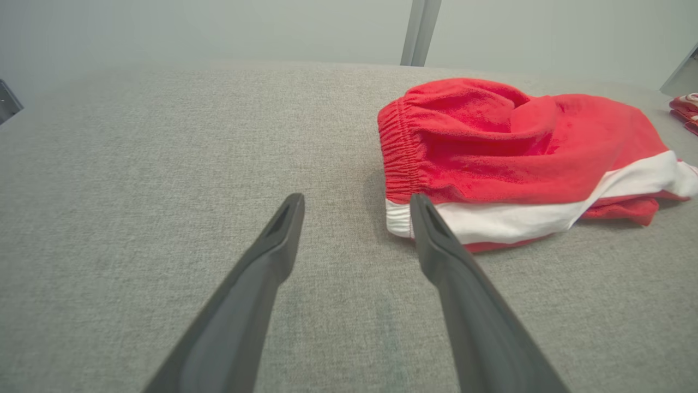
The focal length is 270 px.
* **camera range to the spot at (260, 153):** 211 mm.
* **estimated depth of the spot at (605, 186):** 169 mm.
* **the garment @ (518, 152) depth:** 156 mm.
